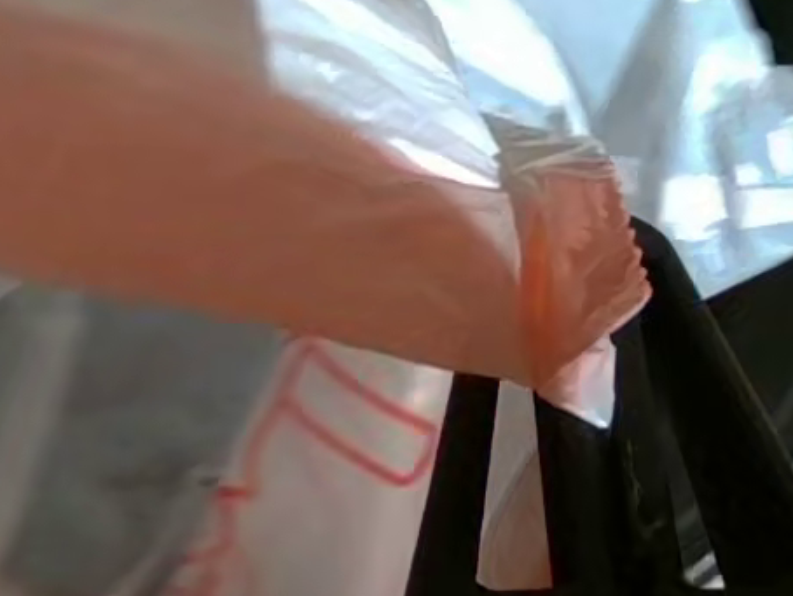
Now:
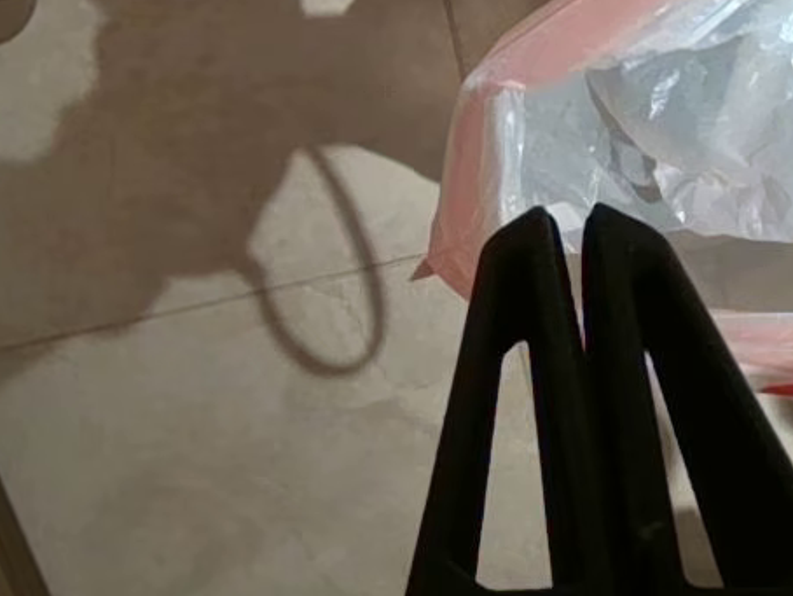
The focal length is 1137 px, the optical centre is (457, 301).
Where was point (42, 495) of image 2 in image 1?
out of view
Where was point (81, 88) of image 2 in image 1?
out of view
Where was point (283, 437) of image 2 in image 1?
out of view
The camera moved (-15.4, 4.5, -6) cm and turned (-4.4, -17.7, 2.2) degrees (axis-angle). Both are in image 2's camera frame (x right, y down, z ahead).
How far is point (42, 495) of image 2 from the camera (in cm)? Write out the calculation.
Match in image 1: out of view, so can't triangulate
Estimated depth ≈ 64.8 cm
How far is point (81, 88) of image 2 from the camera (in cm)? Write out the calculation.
Match in image 1: out of view, so can't triangulate
Estimated depth ≈ 58.2 cm
